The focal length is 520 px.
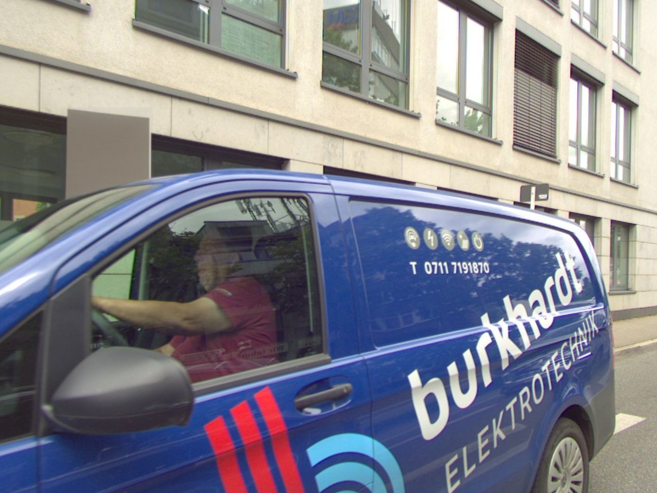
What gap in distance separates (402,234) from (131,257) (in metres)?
1.00

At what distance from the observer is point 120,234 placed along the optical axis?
141 cm

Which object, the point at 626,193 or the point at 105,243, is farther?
the point at 626,193

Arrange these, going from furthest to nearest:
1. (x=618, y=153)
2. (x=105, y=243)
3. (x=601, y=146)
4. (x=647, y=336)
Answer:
(x=618, y=153) > (x=601, y=146) > (x=647, y=336) > (x=105, y=243)

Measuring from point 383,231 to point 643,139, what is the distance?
1735 cm

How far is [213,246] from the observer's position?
1.54 meters

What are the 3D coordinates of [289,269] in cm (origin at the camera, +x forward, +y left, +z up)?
(205, 16, -9)

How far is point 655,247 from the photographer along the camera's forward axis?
17.0 meters

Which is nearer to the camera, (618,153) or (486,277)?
(486,277)

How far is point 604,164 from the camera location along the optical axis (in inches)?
566

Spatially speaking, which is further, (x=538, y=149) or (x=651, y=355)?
(x=538, y=149)

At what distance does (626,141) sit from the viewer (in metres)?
16.5

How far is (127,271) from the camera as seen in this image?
4.19 ft

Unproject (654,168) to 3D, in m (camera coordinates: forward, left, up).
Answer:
(16.93, -10.37, 2.39)

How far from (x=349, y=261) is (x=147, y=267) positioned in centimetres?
74

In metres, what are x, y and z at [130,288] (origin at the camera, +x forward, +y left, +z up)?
(1.72, 0.67, -0.14)

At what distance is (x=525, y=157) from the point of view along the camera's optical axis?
11.4 metres

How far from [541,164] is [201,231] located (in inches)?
458

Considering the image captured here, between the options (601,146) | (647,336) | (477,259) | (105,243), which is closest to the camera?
(105,243)

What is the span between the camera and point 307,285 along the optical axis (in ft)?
6.93

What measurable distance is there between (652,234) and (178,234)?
1857 centimetres

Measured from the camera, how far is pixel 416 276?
1.98m

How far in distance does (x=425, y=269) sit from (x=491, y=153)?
9.00 metres
